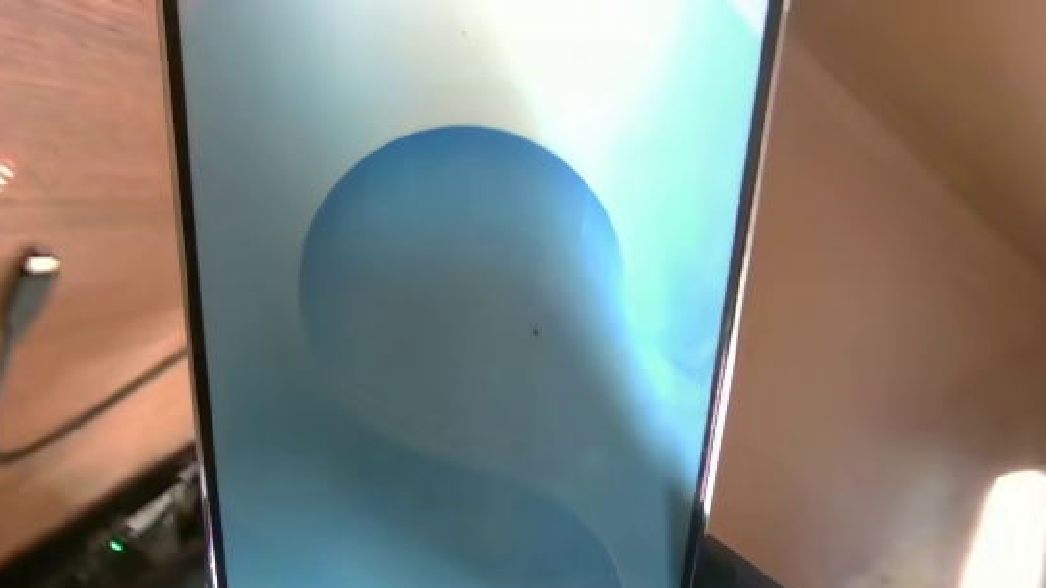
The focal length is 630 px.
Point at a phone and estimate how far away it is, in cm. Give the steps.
Location: (470, 162)
Edges: (191, 345), (731, 345)
Size in pixels = 731 - 191 = 540 px
Real size ~ 6.9 cm
Depth = focal length * real size / size in pixels = 630 * 6.9 / 540 = 8.1 cm
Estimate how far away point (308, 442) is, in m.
0.083
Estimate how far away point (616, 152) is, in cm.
7.3
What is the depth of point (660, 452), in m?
0.083
